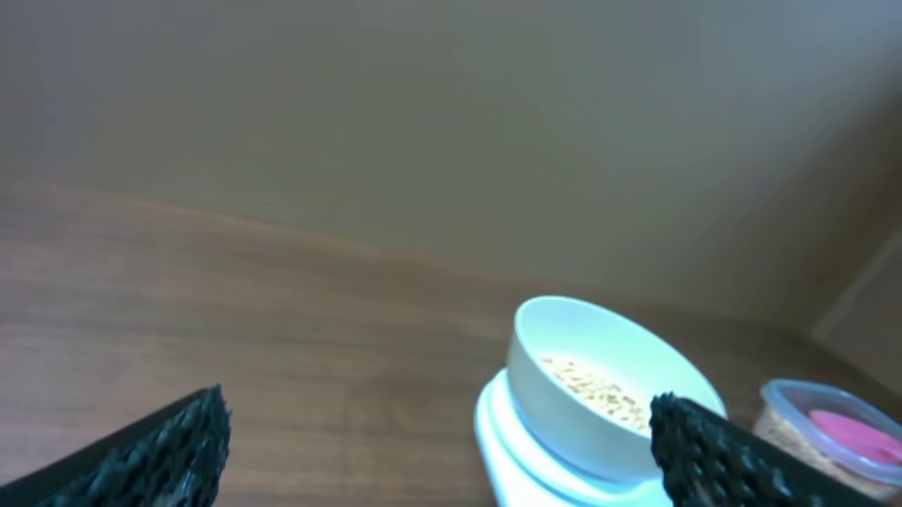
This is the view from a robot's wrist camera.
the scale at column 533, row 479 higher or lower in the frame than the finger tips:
lower
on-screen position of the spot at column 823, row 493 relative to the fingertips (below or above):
below
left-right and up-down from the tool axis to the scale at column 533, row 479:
57 millimeters right, 209 millimeters down
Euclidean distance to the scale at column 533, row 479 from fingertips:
262 millimeters
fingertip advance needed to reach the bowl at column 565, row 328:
279 millimeters
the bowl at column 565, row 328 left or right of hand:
right
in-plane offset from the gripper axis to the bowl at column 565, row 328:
104 millimeters right, 175 millimeters down
